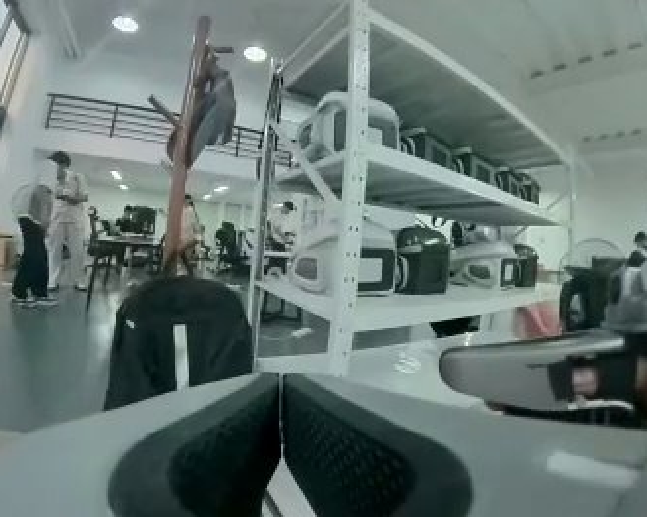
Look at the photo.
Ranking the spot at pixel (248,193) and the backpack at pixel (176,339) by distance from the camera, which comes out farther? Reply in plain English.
The spot at pixel (248,193) is farther.
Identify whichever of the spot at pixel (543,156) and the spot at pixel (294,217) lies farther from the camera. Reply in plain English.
The spot at pixel (294,217) is the farther one.
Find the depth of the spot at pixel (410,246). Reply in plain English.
Roughly 3.5 feet.
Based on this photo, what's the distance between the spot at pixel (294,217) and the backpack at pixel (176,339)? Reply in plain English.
My estimate is 17.7 feet.
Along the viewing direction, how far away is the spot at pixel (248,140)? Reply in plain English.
I'd say 21.0 feet.
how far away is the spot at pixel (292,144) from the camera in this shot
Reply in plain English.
3.2 feet from the camera.
